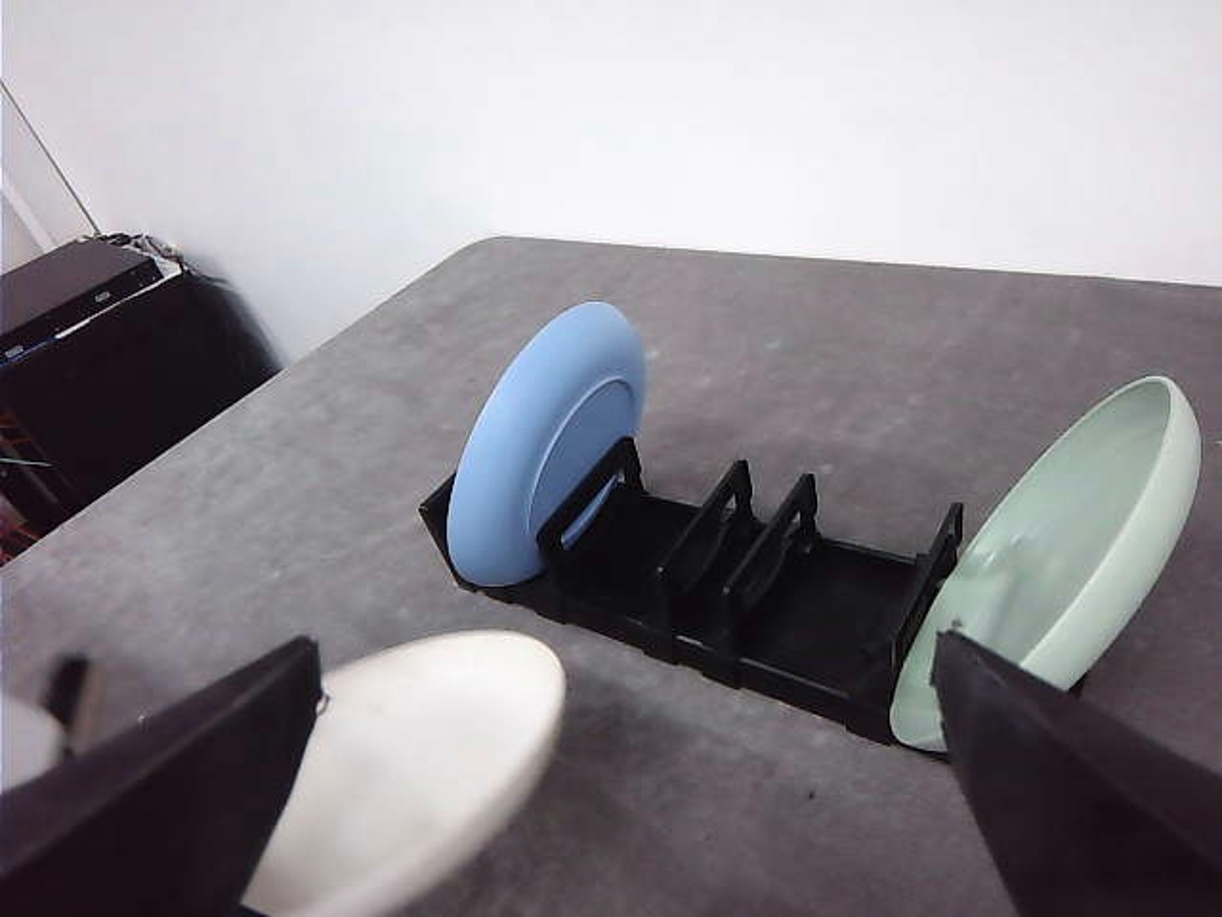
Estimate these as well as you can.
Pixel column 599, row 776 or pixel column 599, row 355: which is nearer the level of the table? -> pixel column 599, row 776
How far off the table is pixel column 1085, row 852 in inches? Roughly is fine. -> 13
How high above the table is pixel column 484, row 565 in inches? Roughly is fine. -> 3
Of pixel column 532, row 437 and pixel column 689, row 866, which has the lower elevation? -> pixel column 689, row 866
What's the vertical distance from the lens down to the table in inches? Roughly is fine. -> 16
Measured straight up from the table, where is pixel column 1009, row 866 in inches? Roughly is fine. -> 12
